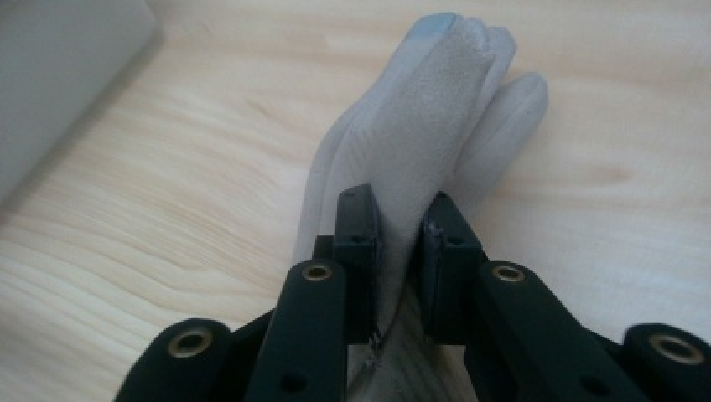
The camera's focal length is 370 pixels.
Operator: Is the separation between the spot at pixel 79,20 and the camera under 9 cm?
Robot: nope
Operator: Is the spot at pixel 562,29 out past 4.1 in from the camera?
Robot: yep
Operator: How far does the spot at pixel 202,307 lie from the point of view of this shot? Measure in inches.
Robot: 6 in.
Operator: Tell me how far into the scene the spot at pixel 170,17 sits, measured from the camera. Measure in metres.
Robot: The depth is 0.28 m.
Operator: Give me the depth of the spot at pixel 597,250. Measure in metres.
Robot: It's 0.14 m away.
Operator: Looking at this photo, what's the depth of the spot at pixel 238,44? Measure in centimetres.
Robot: That's 24 cm.
